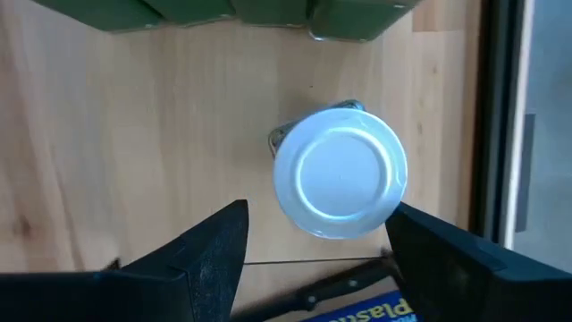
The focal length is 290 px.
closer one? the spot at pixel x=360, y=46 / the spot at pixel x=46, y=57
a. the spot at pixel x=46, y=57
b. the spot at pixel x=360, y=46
b
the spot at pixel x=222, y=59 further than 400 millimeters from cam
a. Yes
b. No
b
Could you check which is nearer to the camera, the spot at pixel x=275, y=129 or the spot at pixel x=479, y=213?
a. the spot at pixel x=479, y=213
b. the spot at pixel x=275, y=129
b
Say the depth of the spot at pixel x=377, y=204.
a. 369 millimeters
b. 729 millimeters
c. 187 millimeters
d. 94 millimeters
d
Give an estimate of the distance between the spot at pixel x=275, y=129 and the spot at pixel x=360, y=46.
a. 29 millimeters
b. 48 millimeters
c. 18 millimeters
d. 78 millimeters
d
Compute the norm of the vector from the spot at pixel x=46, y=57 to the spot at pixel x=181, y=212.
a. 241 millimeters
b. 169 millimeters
b
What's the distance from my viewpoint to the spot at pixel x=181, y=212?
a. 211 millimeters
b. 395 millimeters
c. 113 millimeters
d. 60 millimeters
a
